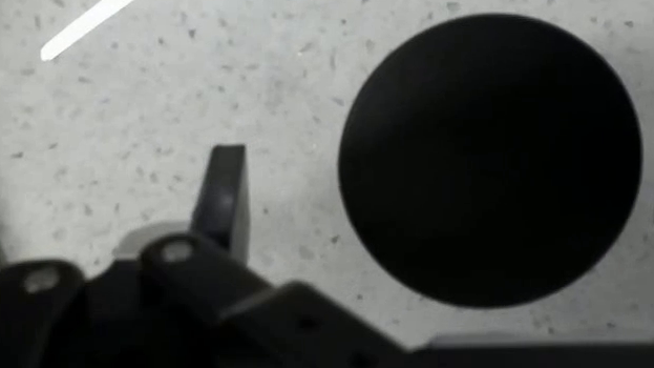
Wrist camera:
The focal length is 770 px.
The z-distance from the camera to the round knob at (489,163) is 15.2 centimetres.
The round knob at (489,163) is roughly 5.9 centimetres across.
